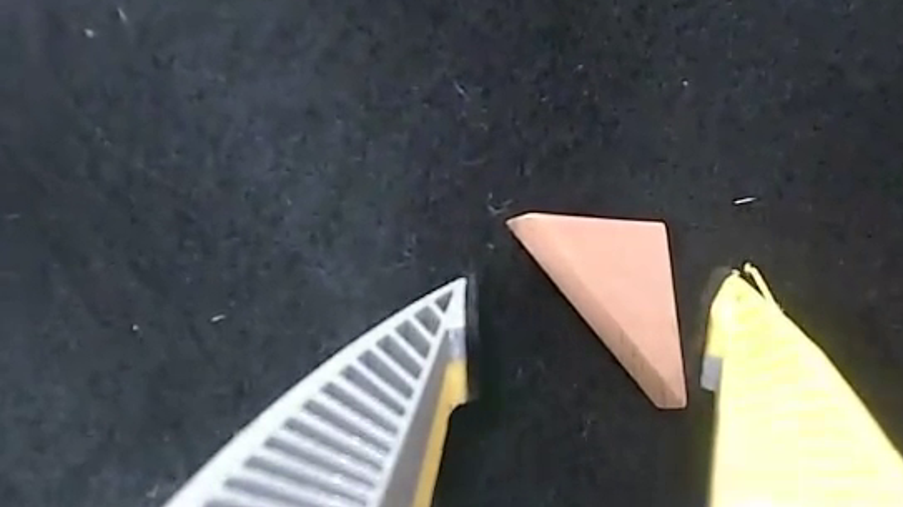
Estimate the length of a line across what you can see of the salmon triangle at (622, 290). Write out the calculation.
Actual size ≈ 2.4 cm
Edge pixels: (585, 322), (669, 252)
Size in the image = √((669 - 585)² + (322 - 252)²) = 109 px
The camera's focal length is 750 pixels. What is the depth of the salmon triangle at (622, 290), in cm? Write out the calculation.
Distance = focal length · actual size / size in the image = 750 · 2.4 / 109 = 16.5 cm
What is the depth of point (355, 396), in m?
0.105
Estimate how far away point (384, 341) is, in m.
0.118
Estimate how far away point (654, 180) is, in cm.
16.4
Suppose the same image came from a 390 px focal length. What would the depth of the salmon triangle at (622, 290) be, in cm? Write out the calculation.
Distance = focal length · actual size / size in the image = 390 · 2.4 / 109 = 8.6 cm
